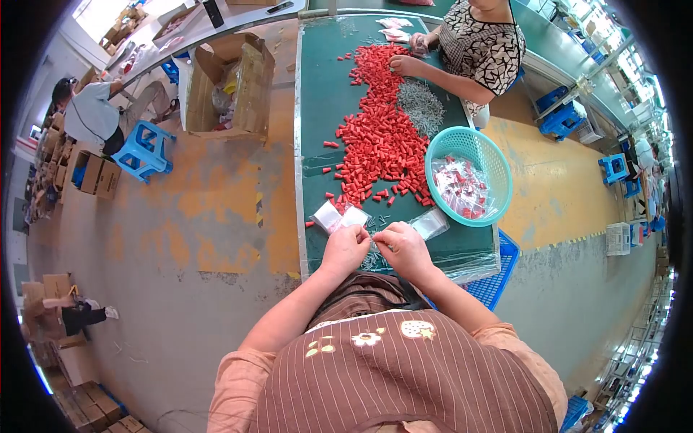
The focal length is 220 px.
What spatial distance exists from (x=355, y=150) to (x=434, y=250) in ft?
1.168

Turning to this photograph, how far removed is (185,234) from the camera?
52.08 inches

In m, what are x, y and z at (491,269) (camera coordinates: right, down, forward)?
(0.454, 0.151, 0.569)

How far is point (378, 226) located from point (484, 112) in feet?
2.940

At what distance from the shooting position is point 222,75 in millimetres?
1154

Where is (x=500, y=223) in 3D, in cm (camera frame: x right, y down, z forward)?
(120.7, 2.7, 141.7)

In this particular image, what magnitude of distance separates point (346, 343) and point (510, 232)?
1.891 metres

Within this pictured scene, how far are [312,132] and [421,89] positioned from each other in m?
0.403

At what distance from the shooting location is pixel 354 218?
57.6 centimetres

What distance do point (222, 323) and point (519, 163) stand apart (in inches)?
101.48

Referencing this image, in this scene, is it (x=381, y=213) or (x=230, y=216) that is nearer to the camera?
(x=381, y=213)

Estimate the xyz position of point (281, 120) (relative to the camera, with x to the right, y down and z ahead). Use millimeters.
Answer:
(-433, -691, 1393)

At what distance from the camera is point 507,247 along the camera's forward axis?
3.481 ft

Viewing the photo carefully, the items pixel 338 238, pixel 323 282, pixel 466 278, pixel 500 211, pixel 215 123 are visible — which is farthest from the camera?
pixel 215 123

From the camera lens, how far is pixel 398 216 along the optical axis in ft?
1.946

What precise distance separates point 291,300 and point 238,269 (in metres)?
1.178

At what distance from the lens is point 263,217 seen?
1.348 m

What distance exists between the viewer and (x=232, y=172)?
4.592 feet

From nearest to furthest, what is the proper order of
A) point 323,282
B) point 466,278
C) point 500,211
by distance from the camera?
point 323,282 < point 500,211 < point 466,278

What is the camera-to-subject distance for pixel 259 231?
1359 millimetres

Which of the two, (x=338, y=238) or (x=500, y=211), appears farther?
(x=500, y=211)

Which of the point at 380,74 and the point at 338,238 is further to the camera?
the point at 380,74

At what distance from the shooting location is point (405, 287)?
428 millimetres
